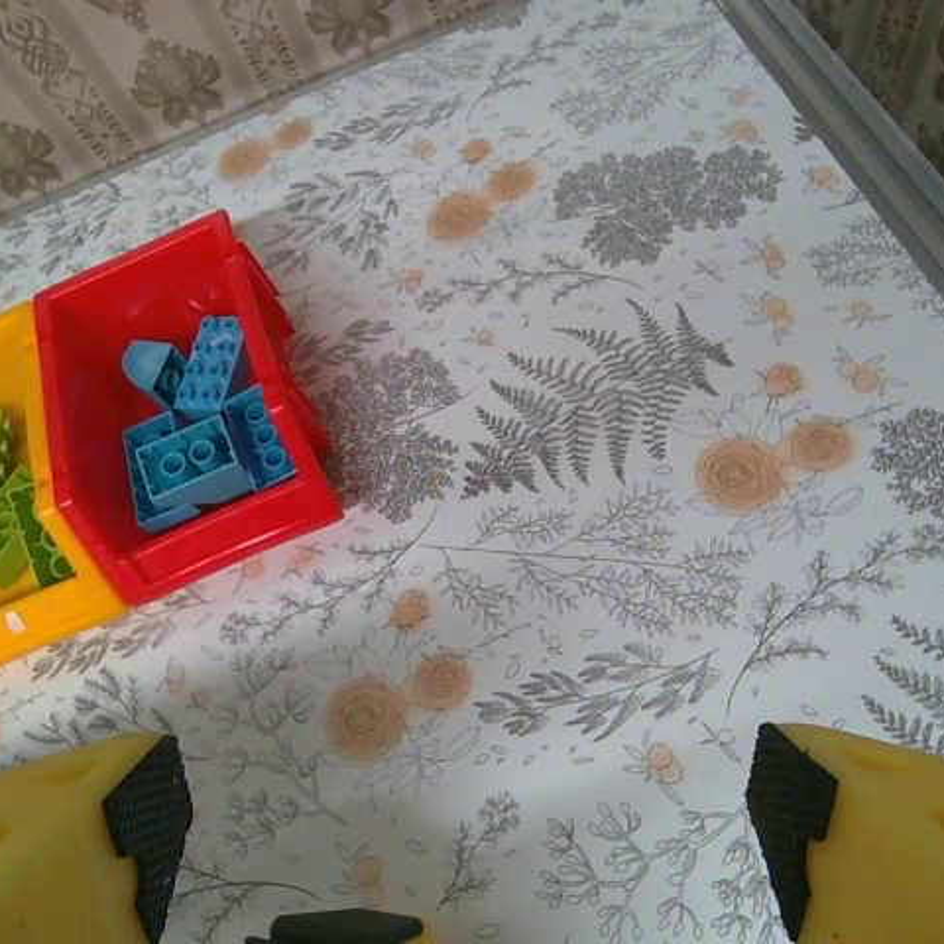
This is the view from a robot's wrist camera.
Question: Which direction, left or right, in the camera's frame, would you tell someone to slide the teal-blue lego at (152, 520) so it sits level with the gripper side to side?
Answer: right

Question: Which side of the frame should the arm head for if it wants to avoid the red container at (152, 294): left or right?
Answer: right

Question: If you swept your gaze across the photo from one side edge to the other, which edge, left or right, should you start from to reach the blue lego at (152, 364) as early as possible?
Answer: left

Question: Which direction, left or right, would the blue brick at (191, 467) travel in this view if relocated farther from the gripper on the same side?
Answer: left

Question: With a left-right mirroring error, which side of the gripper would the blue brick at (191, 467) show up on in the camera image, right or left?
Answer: right

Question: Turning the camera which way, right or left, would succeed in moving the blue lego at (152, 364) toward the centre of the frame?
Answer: left

